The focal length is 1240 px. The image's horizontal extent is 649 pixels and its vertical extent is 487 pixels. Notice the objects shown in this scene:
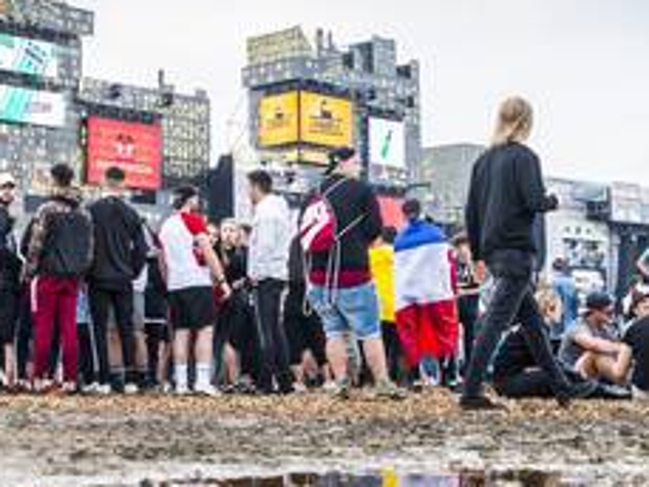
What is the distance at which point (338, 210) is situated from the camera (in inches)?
313

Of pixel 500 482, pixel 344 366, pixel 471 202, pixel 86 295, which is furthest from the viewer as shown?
pixel 86 295

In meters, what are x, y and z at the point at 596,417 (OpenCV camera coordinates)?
(1.31, 0.85, 6.32)

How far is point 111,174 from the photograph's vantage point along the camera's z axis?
947cm

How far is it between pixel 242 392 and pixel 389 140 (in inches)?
2561

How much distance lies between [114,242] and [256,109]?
195ft

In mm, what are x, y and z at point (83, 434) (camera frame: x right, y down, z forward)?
(-976, 779, 4949)

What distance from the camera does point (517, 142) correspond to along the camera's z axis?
22.3 ft

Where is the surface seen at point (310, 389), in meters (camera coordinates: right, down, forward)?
(-0.13, 1.23, 10.54)

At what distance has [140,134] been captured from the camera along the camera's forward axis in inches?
2381

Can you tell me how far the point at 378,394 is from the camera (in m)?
8.19

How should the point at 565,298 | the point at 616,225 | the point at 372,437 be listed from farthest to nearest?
the point at 616,225 → the point at 565,298 → the point at 372,437

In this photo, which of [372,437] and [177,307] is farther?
[177,307]

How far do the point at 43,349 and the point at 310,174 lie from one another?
5755 cm

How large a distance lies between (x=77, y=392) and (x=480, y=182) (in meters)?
4.08

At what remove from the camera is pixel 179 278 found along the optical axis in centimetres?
1005

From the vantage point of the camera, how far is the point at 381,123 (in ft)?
245

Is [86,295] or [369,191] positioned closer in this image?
[369,191]

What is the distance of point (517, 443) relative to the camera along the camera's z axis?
15.3ft

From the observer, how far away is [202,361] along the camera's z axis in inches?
409

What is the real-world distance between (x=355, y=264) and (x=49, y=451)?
4.06m

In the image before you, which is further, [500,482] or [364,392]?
[364,392]

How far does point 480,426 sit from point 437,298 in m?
4.36
